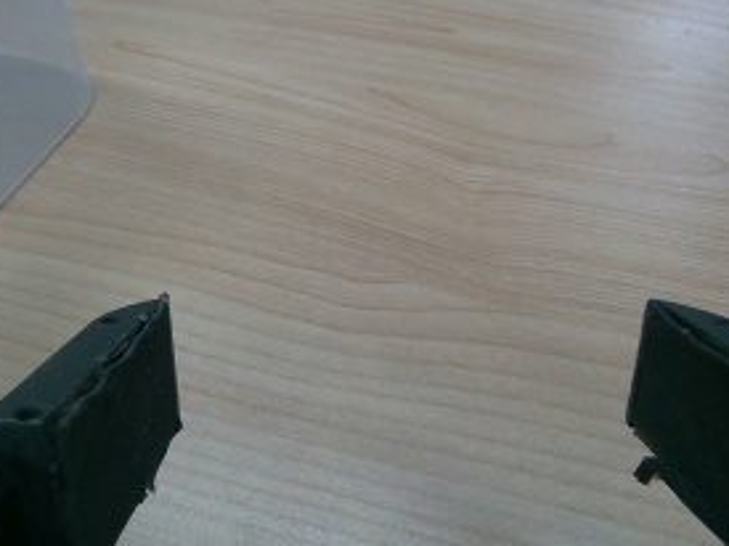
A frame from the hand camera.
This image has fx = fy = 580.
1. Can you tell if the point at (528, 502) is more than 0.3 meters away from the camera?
No
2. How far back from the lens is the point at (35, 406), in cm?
Roughly 6.2 centimeters
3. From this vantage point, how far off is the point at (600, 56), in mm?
Roughly 265 millimeters
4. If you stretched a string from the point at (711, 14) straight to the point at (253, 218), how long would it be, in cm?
Roughly 26.2 centimeters
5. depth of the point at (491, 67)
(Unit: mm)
Roughly 256 millimeters
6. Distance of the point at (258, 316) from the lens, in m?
Roughly 0.168 meters
